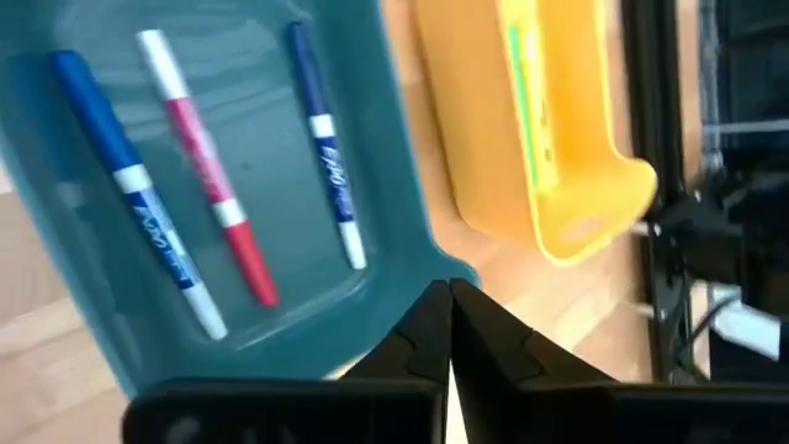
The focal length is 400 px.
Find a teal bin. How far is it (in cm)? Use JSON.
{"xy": [291, 341], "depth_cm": 21.2}
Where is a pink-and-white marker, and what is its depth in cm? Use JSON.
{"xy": [192, 133], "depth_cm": 17.9}
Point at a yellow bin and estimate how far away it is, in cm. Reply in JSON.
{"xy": [551, 191], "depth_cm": 31.6}
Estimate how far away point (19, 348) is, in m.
0.158
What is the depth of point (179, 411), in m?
0.035
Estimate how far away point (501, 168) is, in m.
0.224
